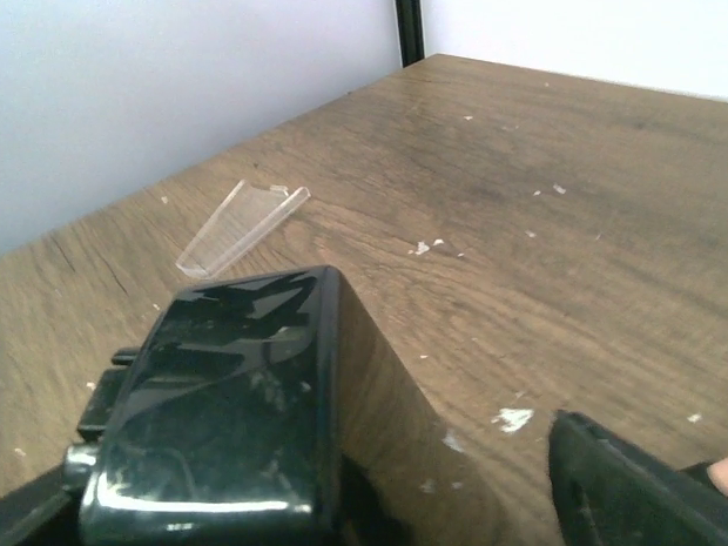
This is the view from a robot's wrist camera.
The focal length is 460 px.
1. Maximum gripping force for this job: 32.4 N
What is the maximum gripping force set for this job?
32.4 N
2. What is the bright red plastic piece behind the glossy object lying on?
It's clear, not red; it's on the tabletop
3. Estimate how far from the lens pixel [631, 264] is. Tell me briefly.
12.8 inches from the camera.
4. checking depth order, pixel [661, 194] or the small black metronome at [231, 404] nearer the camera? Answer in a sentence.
The small black metronome at [231, 404] is closer to the camera.
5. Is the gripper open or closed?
Open, fingers apart
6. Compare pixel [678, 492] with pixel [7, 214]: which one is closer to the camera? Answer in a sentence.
Pixel [678, 492] is closer.
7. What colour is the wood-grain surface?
The wood-grain surface is brown.
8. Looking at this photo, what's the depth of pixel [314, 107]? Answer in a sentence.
I'd say 28.6 inches.
